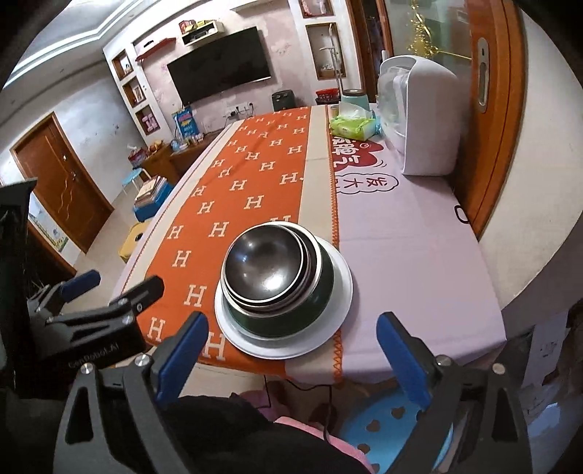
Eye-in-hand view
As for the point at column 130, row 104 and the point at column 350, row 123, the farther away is the point at column 130, row 104.
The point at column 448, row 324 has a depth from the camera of 10.3 inches.
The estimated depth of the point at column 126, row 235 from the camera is 82.4 inches.
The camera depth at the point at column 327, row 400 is 32.1 inches.
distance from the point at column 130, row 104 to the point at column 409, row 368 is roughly 131.3 inches
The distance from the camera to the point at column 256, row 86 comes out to 73.8 inches.
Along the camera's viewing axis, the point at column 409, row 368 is 3.0 inches out.
